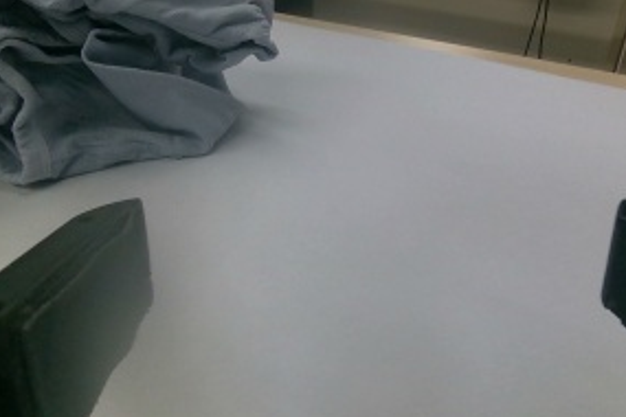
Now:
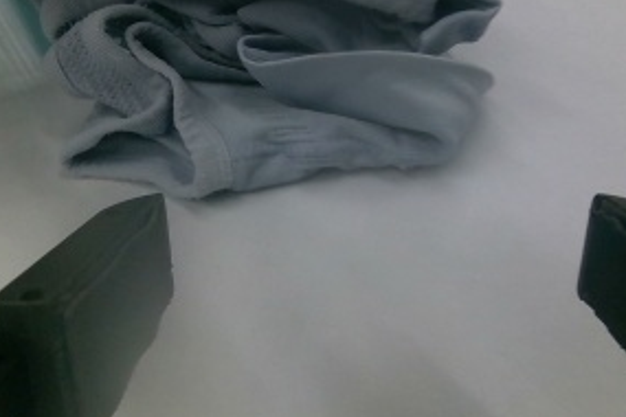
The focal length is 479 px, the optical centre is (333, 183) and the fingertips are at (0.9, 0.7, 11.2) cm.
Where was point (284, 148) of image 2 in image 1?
[88, 150]
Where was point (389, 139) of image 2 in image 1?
[166, 139]
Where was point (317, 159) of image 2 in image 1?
[114, 156]
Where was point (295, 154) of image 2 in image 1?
[97, 154]
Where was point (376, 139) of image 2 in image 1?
[156, 141]
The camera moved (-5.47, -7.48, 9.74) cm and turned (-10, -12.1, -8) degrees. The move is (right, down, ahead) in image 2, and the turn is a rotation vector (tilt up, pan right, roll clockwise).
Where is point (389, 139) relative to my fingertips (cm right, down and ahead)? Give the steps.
Match in image 1: (166, 139)
Lens distortion: small
Without the rotation = (166, 139) rotated by (10, 12.1, 8) degrees = (283, 41)
Shift in x = 283 − 389 = -106 px
Pixels from centre = 283 − 333 = -50 px
Depth = (focal length × move right − pixels from centre × move ahead) / shift = (479 × (-5.47) − (-50) × 9.74) / (-106) = (-2620.13 − (-487)) / (-106) = -2133.13 / (-106) = 20.1 cm
Right of the camera = (x − centre x) × depth / focal length = (389 − 333) × 20.1 / 479 = 2.3 cm
Down from the camera = (y − centre y) × depth / focal length = (139 − 183) × 20.1 / 479 = -1.8 cm
From the fingertips = (right, down, depth) − fingertips = (2.3, -1.8, 20.1) − (0.9, 0.7, 11.2) = (1.4, -2.5, 8.9) cm
Is that point where the fingertips would close? no
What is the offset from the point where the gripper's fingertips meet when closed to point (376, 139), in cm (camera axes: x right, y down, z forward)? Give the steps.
Match in image 1: (156, 141)
Lens distortion: small
Without the rotation = (156, 141) rotated by (10, 12.1, 8) degrees = (273, 42)
Shift in x = 273 − 376 = -103 px
Pixels from centre = 273 − 333 = -60 px
Depth = (focal length × move right − pixels from centre × move ahead) / shift = (479 × (-5.47) − (-60) × 9.74) / (-103) = (-2620.13 − (-584.4)) / (-103) = -2035.73 / (-103) = 19.8 cm
Right of the camera = (x − centre x) × depth / focal length = (376 − 333) × 19.8 / 479 = 1.8 cm
Down from the camera = (y − centre y) × depth / focal length = (139 − 183) × 19.8 / 479 = -1.8 cm
From the fingertips = (right, down, depth) − fingertips = (1.8, -1.8, 19.8) − (0.9, 0.7, 11.2) = (0.9, -2.5, 8.6) cm
Is that point where the fingertips would close? no
